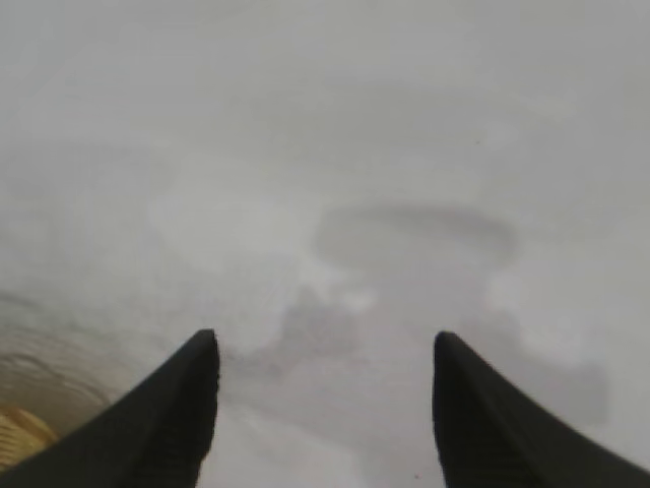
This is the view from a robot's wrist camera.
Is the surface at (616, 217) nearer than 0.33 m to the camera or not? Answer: Yes.
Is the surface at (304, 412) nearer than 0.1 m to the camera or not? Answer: No.
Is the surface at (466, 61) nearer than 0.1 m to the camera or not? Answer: No.
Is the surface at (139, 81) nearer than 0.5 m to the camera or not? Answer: Yes.
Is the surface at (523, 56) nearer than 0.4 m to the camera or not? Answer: Yes.
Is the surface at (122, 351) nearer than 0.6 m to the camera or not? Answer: Yes.
